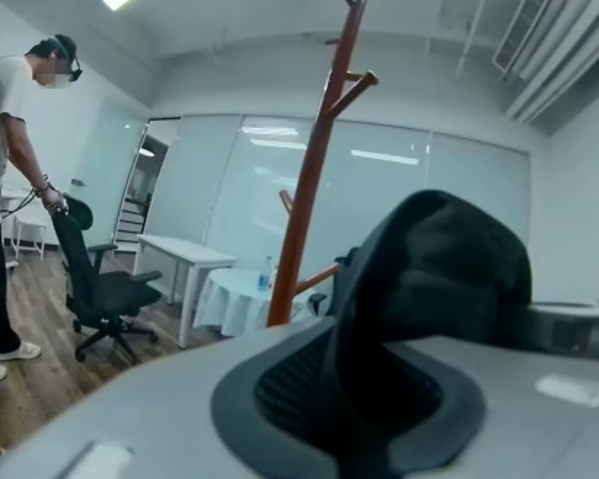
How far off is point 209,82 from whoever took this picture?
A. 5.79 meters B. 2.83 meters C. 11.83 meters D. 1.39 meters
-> B. 2.83 meters
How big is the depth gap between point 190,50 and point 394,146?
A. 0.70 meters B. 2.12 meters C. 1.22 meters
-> A. 0.70 meters
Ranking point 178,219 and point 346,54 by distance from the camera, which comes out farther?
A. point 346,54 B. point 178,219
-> B. point 178,219
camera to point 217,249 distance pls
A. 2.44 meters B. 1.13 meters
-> A. 2.44 meters
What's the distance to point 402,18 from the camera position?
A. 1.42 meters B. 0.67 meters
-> A. 1.42 meters
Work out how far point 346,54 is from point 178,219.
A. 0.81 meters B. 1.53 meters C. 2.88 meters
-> C. 2.88 meters
